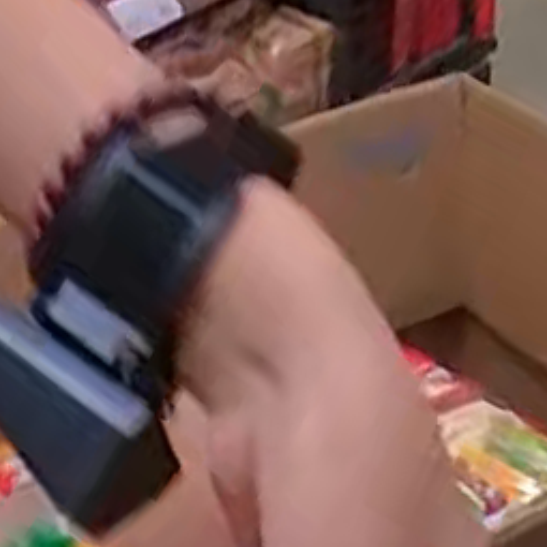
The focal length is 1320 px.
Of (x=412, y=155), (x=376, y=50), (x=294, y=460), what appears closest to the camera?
(x=294, y=460)

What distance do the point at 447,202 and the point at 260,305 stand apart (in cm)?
105.9

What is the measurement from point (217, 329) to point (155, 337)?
18mm

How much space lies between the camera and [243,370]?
0.998 ft

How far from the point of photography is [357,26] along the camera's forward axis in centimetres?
143.5

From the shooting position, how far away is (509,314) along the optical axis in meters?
1.39

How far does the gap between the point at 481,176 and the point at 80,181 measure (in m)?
1.03

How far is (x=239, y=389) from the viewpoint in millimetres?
305

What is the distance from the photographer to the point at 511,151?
1258mm

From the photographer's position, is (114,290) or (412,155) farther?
(412,155)

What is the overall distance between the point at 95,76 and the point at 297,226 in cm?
6.0

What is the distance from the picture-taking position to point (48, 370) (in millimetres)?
324

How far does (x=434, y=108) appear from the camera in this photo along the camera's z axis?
120.9cm

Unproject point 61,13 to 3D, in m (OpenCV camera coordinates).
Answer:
(-0.051, -0.062, 0.314)

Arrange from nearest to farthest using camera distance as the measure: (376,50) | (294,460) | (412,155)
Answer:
(294,460) → (412,155) → (376,50)

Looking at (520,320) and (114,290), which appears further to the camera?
(520,320)

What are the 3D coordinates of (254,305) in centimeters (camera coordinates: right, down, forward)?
(-0.4, 0.7, 30.3)

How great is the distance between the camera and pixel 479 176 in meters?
1.31

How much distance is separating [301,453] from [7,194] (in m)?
0.10

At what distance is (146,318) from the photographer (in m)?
0.32

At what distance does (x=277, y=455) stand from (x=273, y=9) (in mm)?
1049

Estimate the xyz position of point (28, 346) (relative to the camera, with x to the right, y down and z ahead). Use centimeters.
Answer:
(-6.0, 1.8, 32.7)
